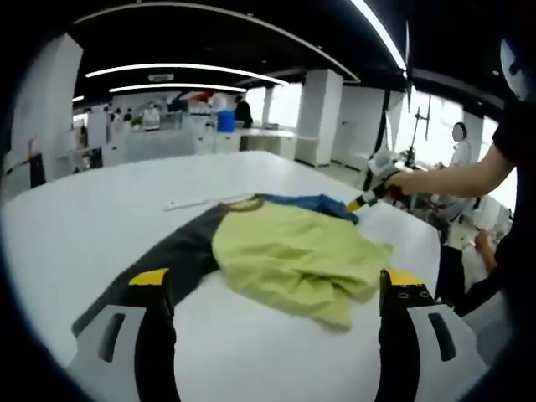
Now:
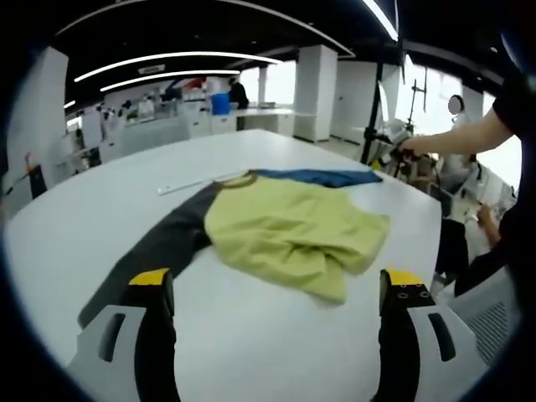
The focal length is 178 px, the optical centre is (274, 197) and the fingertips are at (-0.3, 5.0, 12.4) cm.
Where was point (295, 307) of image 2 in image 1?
[302, 333]
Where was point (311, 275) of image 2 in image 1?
[319, 304]
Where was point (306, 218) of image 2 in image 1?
[314, 246]
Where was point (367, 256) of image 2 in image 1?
[371, 285]
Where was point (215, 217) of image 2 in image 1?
[223, 240]
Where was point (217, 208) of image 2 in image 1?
[224, 231]
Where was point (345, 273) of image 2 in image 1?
[351, 301]
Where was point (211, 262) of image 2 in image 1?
[219, 287]
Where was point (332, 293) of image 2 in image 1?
[338, 320]
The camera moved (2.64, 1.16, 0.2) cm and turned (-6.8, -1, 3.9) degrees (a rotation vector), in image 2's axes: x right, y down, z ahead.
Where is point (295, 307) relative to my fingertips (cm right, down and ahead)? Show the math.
Match in image 1: (302, 333)
Lens distortion: too large to triangulate
Depth ≈ 19.9 cm
Right of the camera ≈ 2.6 cm
Down from the camera ≈ 14.3 cm
Offset = (right, down, depth) - fingertips = (2.6, 14.3, 19.9) - (-0.3, 5.0, 12.4) = (2.9, 9.3, 7.5) cm
If I closed now, would that point be between the fingertips? no
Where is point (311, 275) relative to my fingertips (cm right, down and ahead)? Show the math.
Match in image 1: (319, 304)
Lens distortion: too large to triangulate
Depth ≈ 22.7 cm
Right of the camera ≈ 5.0 cm
Down from the camera ≈ 10.7 cm
Offset = (right, down, depth) - fingertips = (5.0, 10.7, 22.7) - (-0.3, 5.0, 12.4) = (5.3, 5.7, 10.3) cm
If I closed now, would that point be between the fingertips? no
